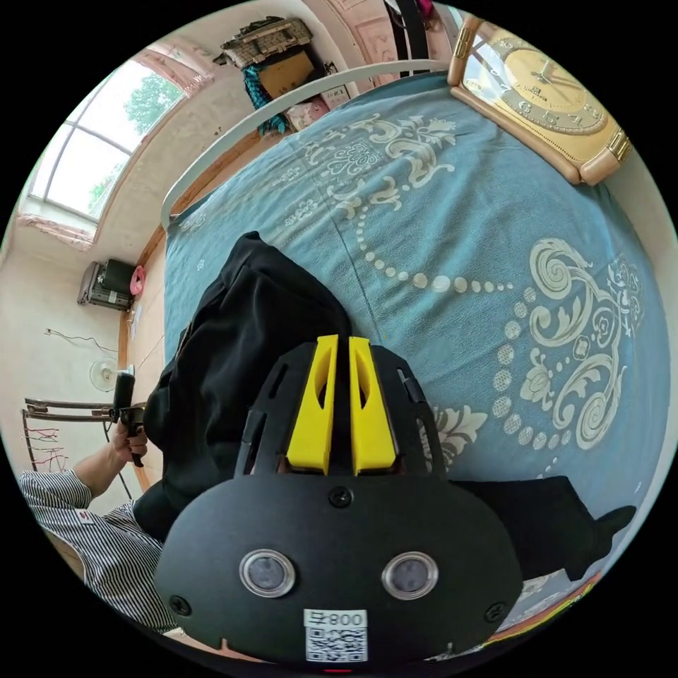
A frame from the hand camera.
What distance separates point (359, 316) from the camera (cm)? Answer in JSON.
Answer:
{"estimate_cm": 22.4}
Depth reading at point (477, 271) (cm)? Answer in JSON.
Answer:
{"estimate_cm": 18.3}
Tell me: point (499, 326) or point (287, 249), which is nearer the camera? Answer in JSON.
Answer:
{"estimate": "point (499, 326)"}
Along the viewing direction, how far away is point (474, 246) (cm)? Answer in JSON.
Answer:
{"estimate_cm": 18.5}
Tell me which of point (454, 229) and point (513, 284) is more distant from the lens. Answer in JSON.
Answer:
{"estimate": "point (454, 229)"}
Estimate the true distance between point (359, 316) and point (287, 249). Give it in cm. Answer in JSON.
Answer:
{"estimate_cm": 15.5}
